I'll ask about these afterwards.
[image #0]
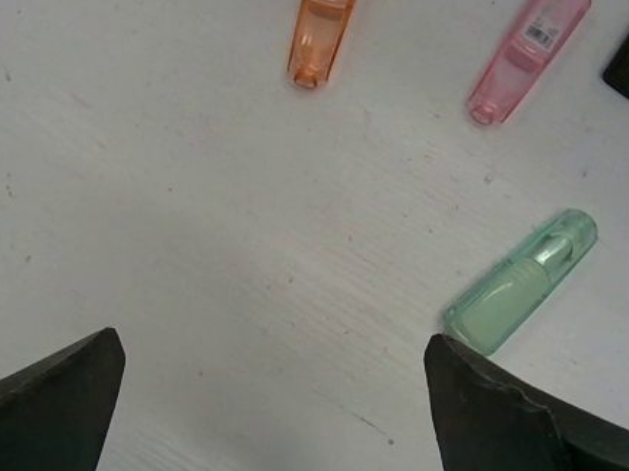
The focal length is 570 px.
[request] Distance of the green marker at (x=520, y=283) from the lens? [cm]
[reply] From the viewpoint of this photo, the green marker at (x=520, y=283) is 25.7cm away.
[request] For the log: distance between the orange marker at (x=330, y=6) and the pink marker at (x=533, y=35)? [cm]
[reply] A straight line from the orange marker at (x=330, y=6) to the pink marker at (x=533, y=35) would be 9.7cm long.
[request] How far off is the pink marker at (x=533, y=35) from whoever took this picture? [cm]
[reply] Measured from the camera, the pink marker at (x=533, y=35) is 28.1cm away.
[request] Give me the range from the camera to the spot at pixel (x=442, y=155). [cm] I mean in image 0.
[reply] The distance from the camera to the spot at pixel (x=442, y=155) comes out to 28.0cm.
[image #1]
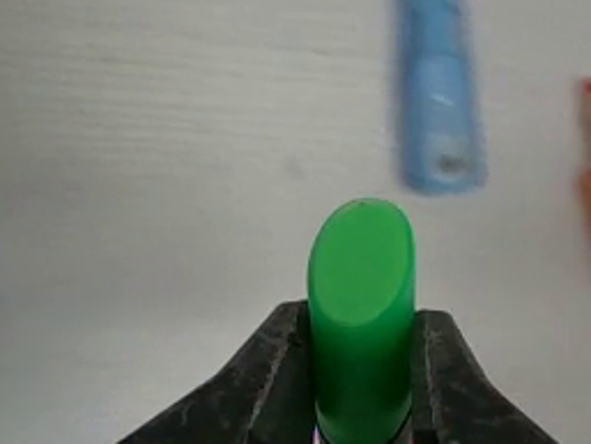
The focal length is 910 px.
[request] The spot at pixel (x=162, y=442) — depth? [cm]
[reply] The range from the camera to the spot at pixel (x=162, y=442) is 9.1cm.
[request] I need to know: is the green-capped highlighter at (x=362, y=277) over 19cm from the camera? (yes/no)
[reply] No.
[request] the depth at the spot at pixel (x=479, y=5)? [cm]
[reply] The depth of the spot at pixel (x=479, y=5) is 32.7cm.
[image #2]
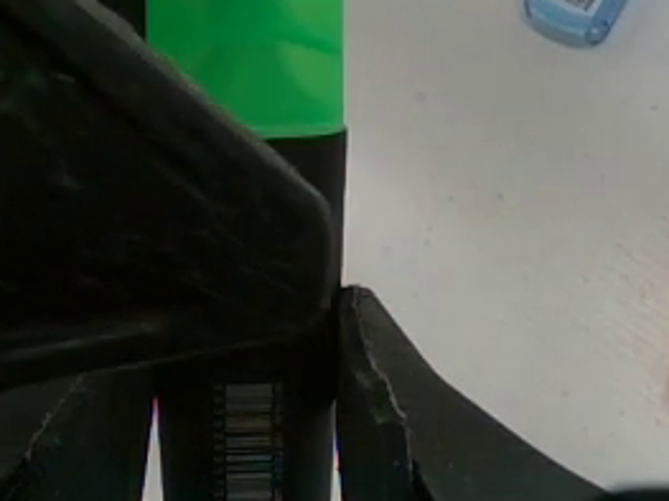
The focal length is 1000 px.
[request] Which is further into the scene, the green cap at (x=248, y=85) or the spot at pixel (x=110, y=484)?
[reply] Between the green cap at (x=248, y=85) and the spot at pixel (x=110, y=484), the more distant from the lens is the green cap at (x=248, y=85).
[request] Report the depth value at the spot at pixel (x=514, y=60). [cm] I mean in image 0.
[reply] From where the picture was taken, the spot at pixel (x=514, y=60) is about 28.2cm away.
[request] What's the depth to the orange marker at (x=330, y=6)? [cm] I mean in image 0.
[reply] The orange marker at (x=330, y=6) sits 28.1cm from the camera.
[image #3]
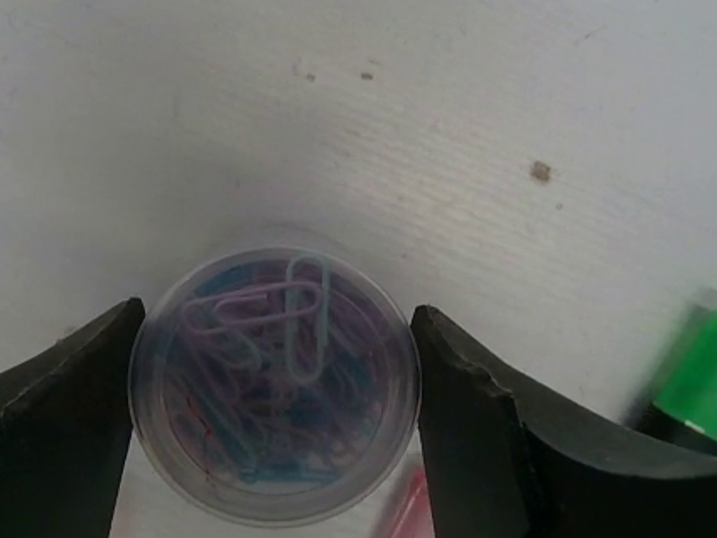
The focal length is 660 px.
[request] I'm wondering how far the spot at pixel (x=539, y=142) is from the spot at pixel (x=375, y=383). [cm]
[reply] The straight-line distance between the spot at pixel (x=375, y=383) and the spot at pixel (x=539, y=142) is 9.3cm.
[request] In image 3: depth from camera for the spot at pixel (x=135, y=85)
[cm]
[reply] The distance between the lens and the spot at pixel (x=135, y=85) is 17.1cm.
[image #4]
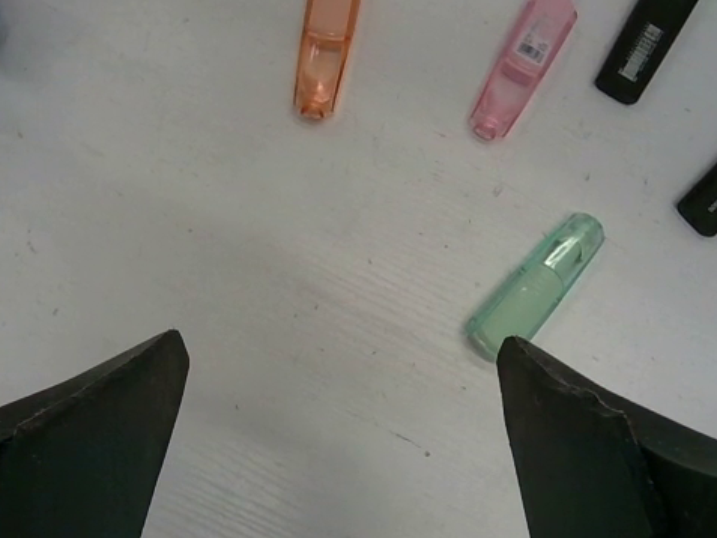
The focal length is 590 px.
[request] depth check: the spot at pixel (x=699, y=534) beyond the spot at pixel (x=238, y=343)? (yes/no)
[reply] No.
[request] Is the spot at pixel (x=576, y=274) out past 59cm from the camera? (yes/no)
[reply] No.
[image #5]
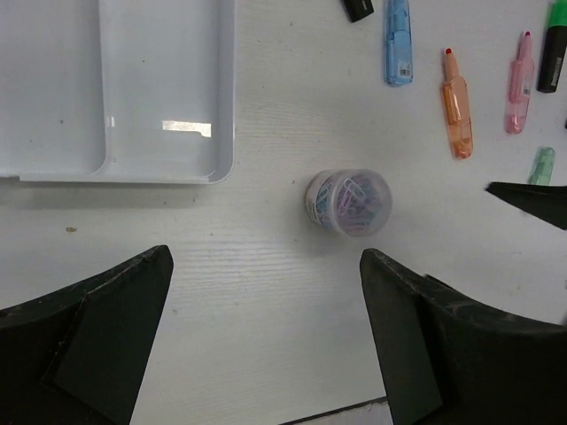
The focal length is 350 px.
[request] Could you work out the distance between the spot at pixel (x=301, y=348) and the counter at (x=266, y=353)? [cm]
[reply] The Euclidean distance from the spot at pixel (x=301, y=348) to the counter at (x=266, y=353) measures 3.8cm.
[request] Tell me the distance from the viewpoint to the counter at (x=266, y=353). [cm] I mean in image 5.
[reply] Along the camera's viewing axis, the counter at (x=266, y=353) is 33.4cm out.
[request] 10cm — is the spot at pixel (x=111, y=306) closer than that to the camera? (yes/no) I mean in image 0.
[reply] No.
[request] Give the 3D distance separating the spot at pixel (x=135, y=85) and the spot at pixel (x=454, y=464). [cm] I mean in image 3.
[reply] From the spot at pixel (x=135, y=85) to the spot at pixel (x=454, y=464) it is 12.6cm.
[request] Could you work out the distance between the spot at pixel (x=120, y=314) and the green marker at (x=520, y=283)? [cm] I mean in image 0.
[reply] The Euclidean distance from the spot at pixel (x=120, y=314) to the green marker at (x=520, y=283) measures 18.1cm.
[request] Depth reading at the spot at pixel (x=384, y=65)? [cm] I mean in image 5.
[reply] Along the camera's viewing axis, the spot at pixel (x=384, y=65) is 34.1cm out.
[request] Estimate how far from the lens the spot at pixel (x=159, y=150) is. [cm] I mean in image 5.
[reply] The estimated depth of the spot at pixel (x=159, y=150) from the camera is 27.4cm.
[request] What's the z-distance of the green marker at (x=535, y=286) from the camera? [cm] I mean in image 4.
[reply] The green marker at (x=535, y=286) sits 27.3cm from the camera.
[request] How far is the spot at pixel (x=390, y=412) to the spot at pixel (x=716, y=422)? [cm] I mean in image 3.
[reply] The spot at pixel (x=390, y=412) and the spot at pixel (x=716, y=422) sit about 10.8cm from each other.
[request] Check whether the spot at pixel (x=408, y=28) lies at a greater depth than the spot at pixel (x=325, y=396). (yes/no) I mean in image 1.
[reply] Yes.
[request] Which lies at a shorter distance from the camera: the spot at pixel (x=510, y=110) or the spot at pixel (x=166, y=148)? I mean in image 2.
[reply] The nearer to the camera, of the spot at pixel (x=510, y=110) and the spot at pixel (x=166, y=148), is the spot at pixel (x=166, y=148).
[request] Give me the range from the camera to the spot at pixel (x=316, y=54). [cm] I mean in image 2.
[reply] The estimated depth of the spot at pixel (x=316, y=54) from the camera is 12.8cm.
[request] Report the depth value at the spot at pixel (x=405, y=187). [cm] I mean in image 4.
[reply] The spot at pixel (x=405, y=187) is at a depth of 29.2cm.
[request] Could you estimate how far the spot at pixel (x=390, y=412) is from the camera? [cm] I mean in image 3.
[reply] Relative to the camera, the spot at pixel (x=390, y=412) sits at a depth of 13.2cm.
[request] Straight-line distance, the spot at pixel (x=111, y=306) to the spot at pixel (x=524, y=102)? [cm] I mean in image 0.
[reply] Taking depth into account, the spot at pixel (x=111, y=306) and the spot at pixel (x=524, y=102) are 22.0cm apart.
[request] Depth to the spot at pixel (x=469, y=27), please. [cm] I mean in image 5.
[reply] Measured from the camera, the spot at pixel (x=469, y=27) is 37.4cm away.
